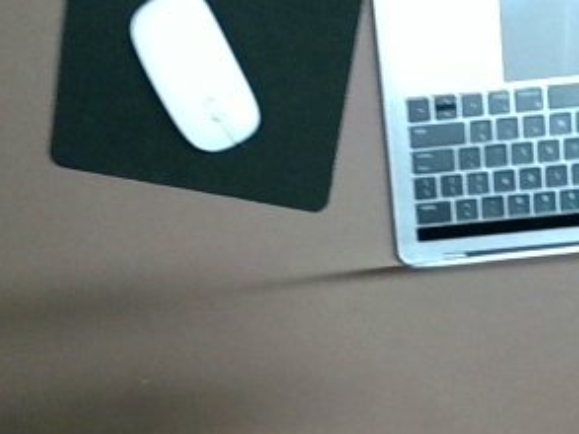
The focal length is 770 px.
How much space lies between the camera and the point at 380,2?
53.3 centimetres

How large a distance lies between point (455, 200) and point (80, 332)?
30.0 centimetres

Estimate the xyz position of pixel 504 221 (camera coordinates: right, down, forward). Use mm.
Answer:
(156, 4, 543)

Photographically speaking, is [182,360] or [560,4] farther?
[182,360]

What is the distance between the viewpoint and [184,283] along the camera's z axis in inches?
22.91

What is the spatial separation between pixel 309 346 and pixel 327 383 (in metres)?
0.033

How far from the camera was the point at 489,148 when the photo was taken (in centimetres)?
53.7

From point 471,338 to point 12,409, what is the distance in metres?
0.358

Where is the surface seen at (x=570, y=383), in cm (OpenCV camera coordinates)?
(21.4, 12.7, 55.9)

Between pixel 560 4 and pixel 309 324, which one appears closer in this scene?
pixel 560 4

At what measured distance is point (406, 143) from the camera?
54.3 centimetres

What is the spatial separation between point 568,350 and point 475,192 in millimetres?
142

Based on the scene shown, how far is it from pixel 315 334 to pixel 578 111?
251 mm

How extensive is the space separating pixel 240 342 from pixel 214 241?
0.079 metres

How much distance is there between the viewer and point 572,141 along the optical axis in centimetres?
53.0

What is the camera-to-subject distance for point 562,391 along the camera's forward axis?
0.561m

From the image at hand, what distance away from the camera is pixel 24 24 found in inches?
22.46

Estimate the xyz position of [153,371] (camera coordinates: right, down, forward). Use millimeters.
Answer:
(-103, 119, 593)

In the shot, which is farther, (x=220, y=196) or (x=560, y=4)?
(x=220, y=196)

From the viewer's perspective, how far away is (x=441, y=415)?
0.573 m

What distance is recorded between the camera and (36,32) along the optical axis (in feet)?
1.870
